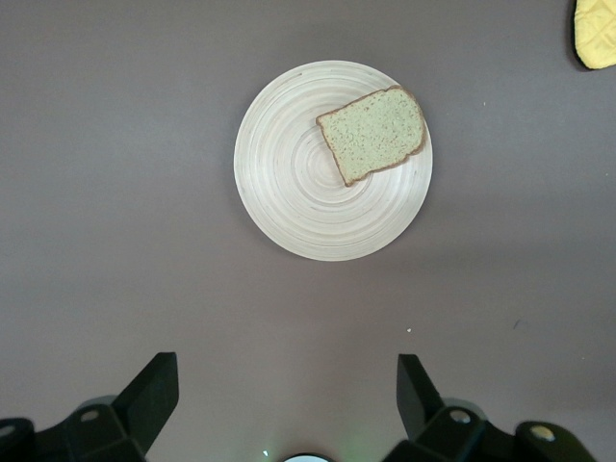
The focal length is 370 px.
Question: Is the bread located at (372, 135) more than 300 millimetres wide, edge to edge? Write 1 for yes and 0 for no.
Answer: 0

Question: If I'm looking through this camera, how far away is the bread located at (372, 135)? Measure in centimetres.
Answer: Approx. 55.8 centimetres.

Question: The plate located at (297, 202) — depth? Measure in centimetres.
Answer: Approx. 60.7 centimetres.

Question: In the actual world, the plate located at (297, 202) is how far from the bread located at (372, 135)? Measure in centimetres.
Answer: Approx. 15.6 centimetres.

